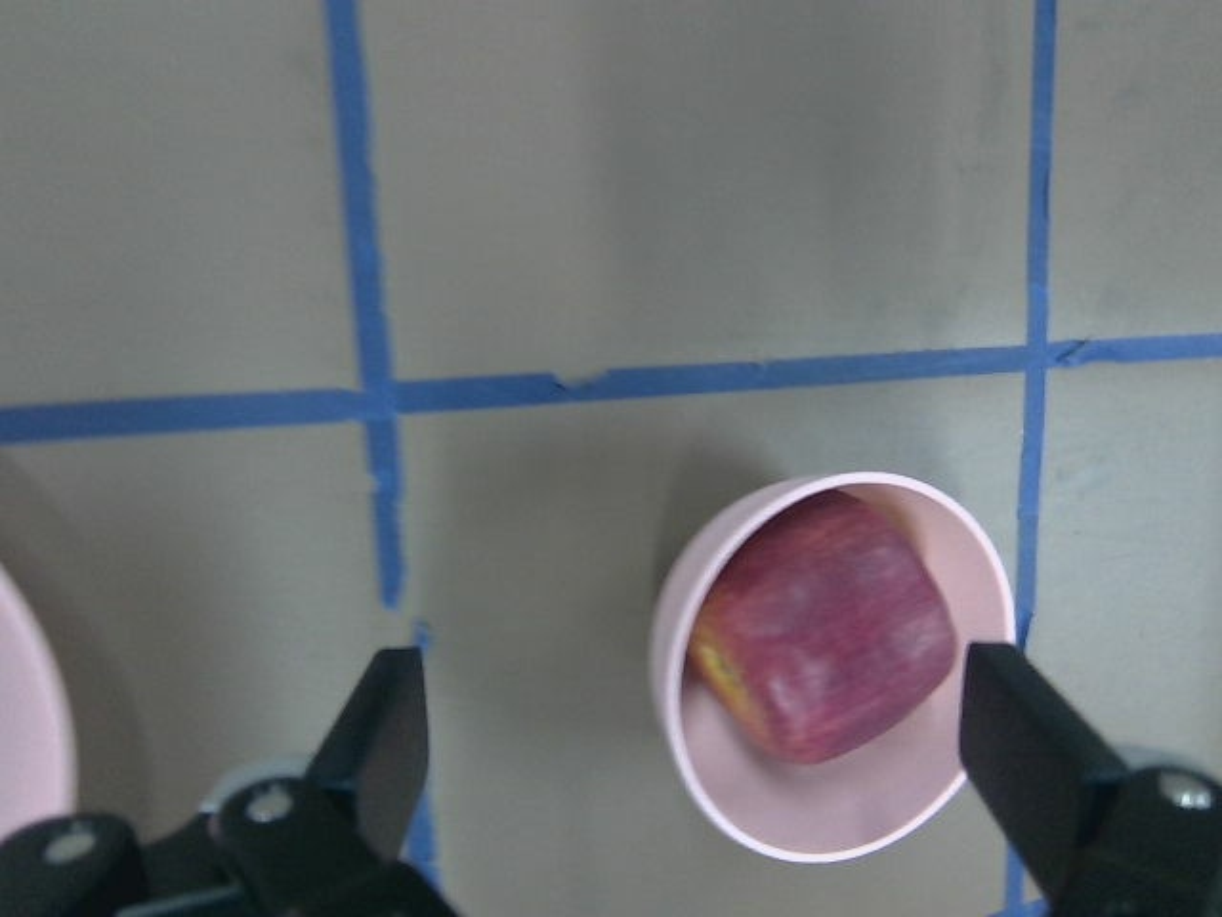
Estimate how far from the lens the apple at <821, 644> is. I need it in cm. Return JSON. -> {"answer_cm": 24.7}
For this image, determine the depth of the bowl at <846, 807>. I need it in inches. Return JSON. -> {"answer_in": 11.4}
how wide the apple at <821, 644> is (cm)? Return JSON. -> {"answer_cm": 7.1}
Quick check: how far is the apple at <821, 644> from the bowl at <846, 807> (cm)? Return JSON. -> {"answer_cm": 7.8}
